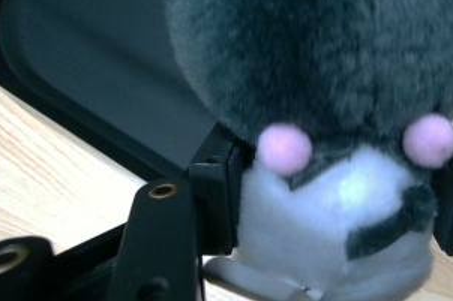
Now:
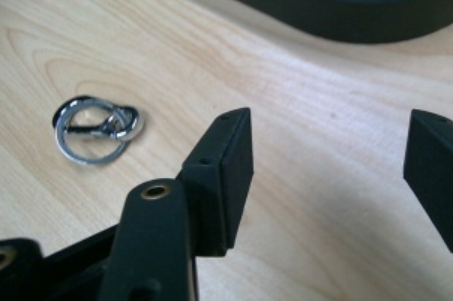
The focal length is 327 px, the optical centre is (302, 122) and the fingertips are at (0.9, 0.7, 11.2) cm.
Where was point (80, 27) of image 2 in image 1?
[3, 192]
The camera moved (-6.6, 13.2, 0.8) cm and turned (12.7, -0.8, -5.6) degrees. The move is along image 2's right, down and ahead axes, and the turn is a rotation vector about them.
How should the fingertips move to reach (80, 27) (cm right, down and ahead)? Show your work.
Match in image 1: (3, 192)
Lens distortion: small
With the camera's turn undone = (3, 192) rotated by (-12.7, 0.8, 5.6) degrees = (-17, 239)
Shift in y = 239 − 27 = 212 px
Pixels from centre = 239 − 122 = 117 px
Depth = (focal length × move down − pixels from centre × move ahead) / shift = (327 × 13.2 − 117 × 0.8) / 212 = (4316.4 − 93.6) / 212 = 4222.8 / 212 = 19.9 cm
Right of the camera ≈ -13.6 cm
Down from the camera ≈ -5.9 cm
Offset = (right, down, depth) − fingertips = (-13.6, -5.9, 19.9) − (0.9, 0.7, 11.2) = (-14.5, -6.6, 8.7) cm
Would closing now pinch that exact spot? no
